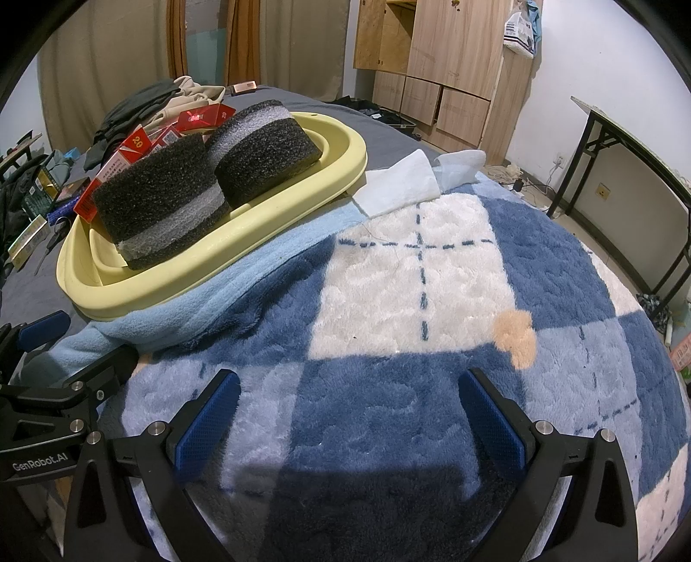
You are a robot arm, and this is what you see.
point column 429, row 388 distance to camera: 0.10 metres
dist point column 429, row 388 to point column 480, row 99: 1.70 metres
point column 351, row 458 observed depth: 0.09 metres
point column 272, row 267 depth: 0.12 metres
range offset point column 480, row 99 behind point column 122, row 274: 1.00 metres
